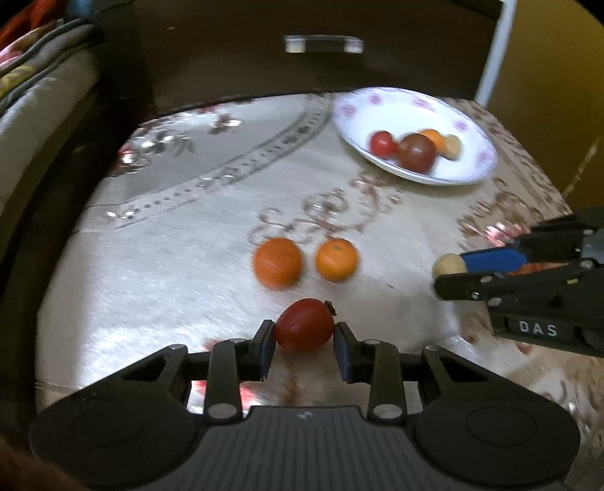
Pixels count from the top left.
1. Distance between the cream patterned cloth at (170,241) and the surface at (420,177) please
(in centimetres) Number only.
21.2
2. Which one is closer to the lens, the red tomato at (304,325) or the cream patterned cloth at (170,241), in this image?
red tomato
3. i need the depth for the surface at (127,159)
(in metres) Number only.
0.267
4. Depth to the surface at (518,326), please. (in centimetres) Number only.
9.6
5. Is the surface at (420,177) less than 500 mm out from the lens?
yes
